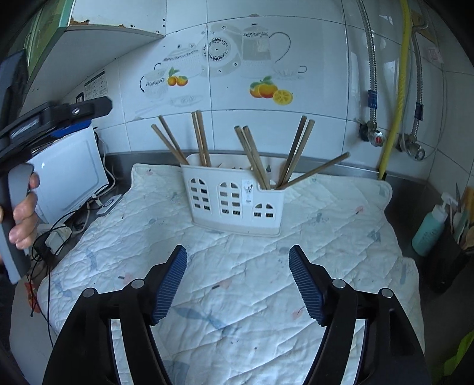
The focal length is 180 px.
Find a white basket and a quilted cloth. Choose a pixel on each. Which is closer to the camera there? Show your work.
White basket: pixel (226, 198), depth ≈ 32.9 cm
Quilted cloth: pixel (237, 322), depth ≈ 21.3 cm
Depths: 21.3 < 32.9
Closer: quilted cloth
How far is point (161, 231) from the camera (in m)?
0.376
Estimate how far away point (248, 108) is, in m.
0.392
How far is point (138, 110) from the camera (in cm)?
46.2
